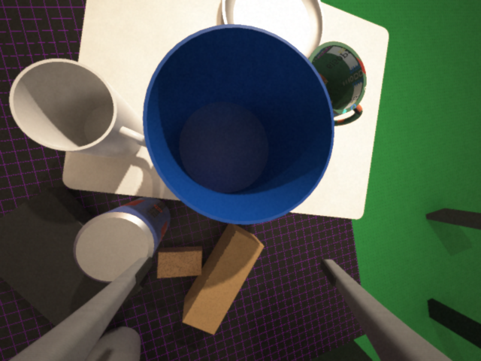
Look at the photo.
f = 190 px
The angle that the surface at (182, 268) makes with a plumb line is 90°.
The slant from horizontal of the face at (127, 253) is 0°.
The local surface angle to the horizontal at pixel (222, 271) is 0°.
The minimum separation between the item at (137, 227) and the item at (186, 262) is 18 millimeters.
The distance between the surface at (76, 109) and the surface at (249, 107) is 234 millimeters.
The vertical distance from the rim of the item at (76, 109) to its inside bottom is 102 millimeters.
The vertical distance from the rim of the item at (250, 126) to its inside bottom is 141 millimeters.
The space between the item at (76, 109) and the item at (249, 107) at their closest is 8 millimeters.
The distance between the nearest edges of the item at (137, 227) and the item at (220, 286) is 82 millimeters.
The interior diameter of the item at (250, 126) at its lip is 173 millimeters.
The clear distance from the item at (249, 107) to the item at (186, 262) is 87 millimeters.
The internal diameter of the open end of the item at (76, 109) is 77 millimeters.
